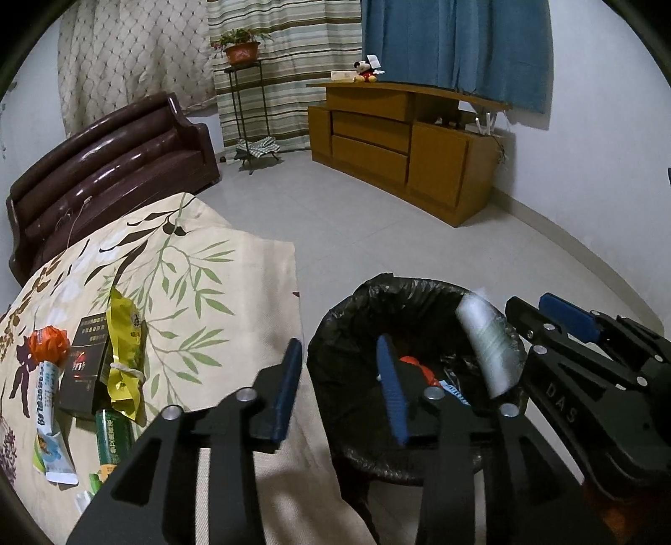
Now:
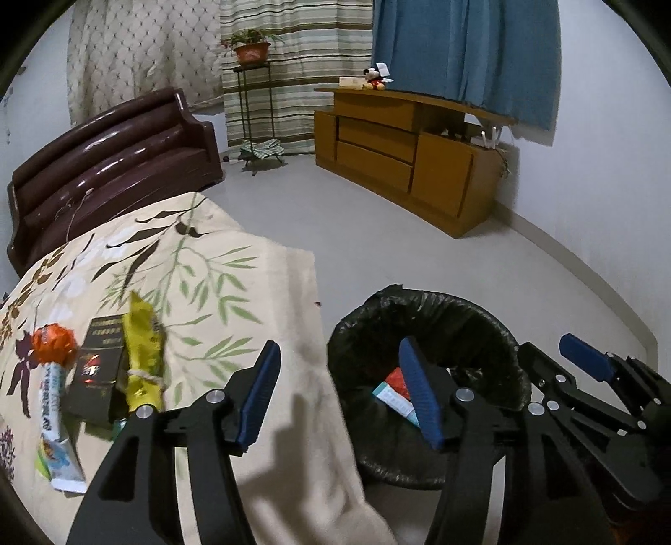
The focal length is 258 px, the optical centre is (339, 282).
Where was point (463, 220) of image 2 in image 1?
[461, 209]
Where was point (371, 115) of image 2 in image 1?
[364, 107]
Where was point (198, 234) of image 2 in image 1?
[184, 232]
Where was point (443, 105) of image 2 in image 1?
[436, 93]
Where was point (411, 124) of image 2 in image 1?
[404, 114]
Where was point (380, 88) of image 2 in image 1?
[372, 80]
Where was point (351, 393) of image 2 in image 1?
[338, 384]
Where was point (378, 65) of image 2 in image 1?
[369, 57]
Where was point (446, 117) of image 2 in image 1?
[439, 106]
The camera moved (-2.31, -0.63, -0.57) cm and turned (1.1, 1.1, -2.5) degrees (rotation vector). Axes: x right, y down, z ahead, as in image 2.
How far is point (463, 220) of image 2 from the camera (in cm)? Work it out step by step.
In image 1: (461, 209)
Lens distortion: too large to triangulate
Depth ~ 120.0 cm
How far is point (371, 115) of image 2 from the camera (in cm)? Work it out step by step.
In image 1: (364, 107)
Lens distortion: too large to triangulate
Depth ~ 124.4 cm
